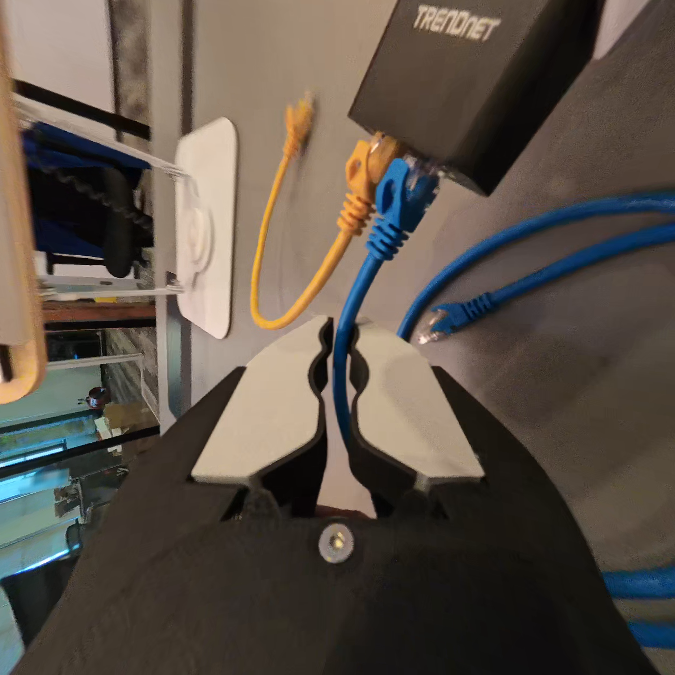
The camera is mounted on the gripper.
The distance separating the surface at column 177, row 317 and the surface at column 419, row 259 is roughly 42.3cm.
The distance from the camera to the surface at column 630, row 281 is 10.1cm.
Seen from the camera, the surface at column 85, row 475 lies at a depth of 427.7cm.
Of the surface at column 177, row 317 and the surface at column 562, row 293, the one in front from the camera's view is the surface at column 562, row 293.
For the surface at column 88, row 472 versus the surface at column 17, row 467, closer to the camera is the surface at column 17, row 467.
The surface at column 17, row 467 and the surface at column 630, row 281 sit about 200.7cm from each other.
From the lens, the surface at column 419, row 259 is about 15.8cm away.
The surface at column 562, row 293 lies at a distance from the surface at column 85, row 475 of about 599.2cm.
